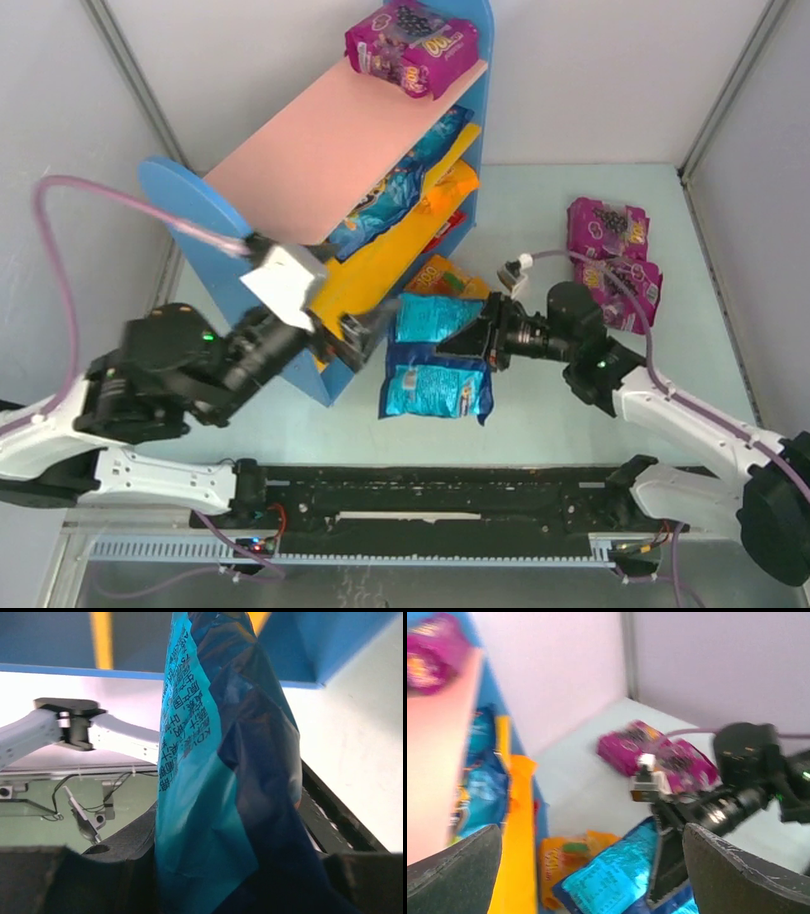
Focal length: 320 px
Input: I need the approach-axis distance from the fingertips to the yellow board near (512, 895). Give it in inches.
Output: Roughly 4.1 inches.
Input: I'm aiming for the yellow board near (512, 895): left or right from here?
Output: Left.
